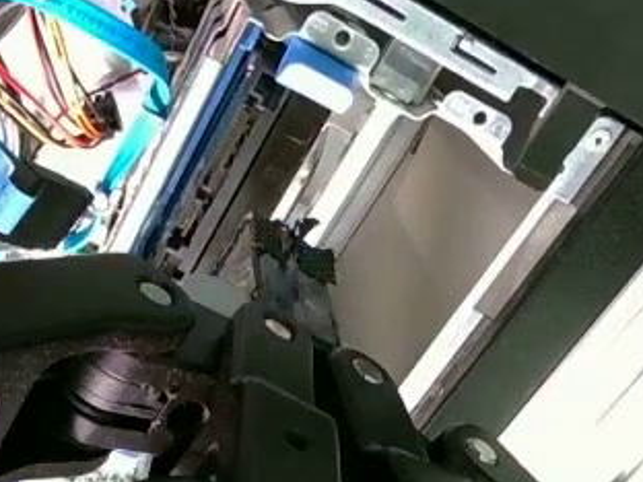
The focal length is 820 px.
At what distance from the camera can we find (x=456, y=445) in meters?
0.120

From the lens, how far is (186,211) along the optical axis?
19.7cm

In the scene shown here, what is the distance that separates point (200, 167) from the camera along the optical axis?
0.195m

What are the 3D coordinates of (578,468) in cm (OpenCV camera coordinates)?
(13.6, 12.2, 44.0)

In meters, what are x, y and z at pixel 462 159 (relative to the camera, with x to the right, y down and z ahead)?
(0.047, -0.027, 0.289)

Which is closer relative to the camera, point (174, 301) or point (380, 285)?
point (174, 301)

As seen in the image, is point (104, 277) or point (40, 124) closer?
point (104, 277)

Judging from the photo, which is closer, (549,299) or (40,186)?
(40,186)

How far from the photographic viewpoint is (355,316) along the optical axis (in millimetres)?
321

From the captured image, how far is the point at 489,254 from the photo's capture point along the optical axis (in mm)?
237

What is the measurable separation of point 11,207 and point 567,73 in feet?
0.367

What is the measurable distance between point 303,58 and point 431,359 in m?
0.079

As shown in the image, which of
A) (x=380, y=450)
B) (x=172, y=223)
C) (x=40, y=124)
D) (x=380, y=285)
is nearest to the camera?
(x=380, y=450)

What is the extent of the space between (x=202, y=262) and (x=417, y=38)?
0.073 m

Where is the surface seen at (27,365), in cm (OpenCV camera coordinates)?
(-3.4, 1.5, 9.2)

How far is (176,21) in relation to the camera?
292 mm

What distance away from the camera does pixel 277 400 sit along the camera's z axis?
0.318 feet

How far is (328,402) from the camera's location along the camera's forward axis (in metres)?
0.125

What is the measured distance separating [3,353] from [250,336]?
1.60 inches

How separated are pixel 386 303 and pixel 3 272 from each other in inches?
8.32

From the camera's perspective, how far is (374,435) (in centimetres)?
11.3

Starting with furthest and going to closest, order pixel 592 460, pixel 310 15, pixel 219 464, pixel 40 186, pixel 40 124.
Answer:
pixel 592 460 > pixel 40 124 > pixel 310 15 > pixel 40 186 > pixel 219 464

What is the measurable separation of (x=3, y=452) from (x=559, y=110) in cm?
13.4
